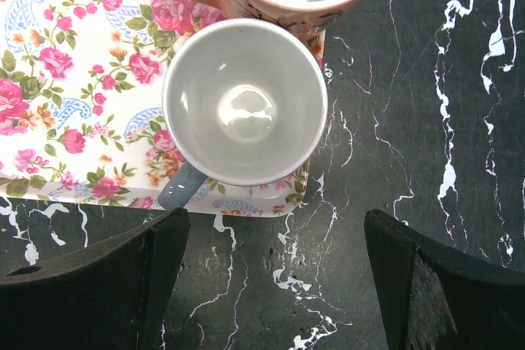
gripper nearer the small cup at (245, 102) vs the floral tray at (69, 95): small cup
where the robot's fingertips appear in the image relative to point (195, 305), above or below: above
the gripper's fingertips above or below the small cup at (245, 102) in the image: below
